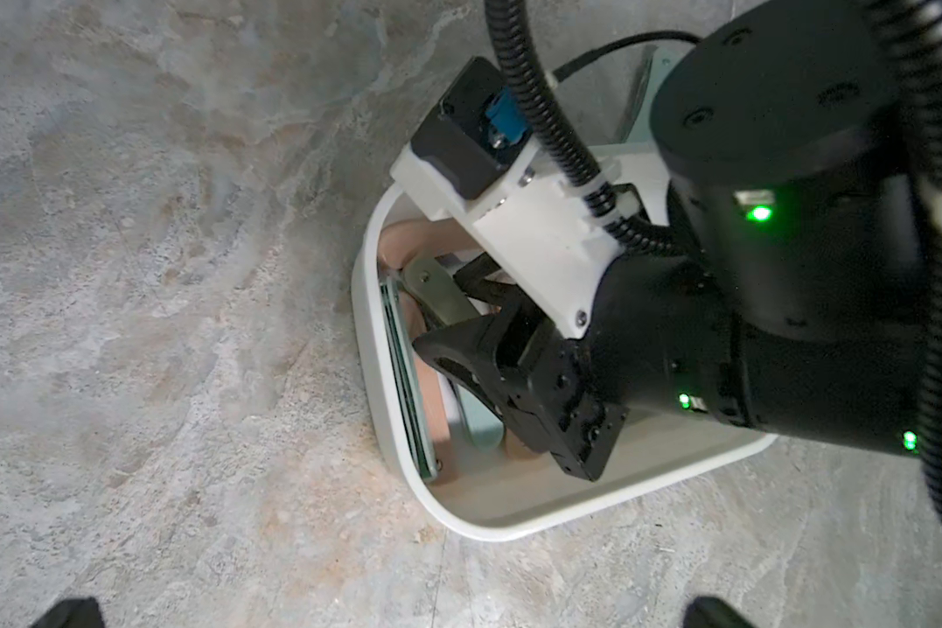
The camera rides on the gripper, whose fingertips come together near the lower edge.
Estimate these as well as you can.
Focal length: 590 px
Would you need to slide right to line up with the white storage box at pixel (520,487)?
Yep

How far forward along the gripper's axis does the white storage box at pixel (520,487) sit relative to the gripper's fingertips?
15.9 centimeters

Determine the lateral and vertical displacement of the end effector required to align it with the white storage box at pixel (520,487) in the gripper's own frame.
Right by 6.8 centimeters and down by 12.6 centimeters

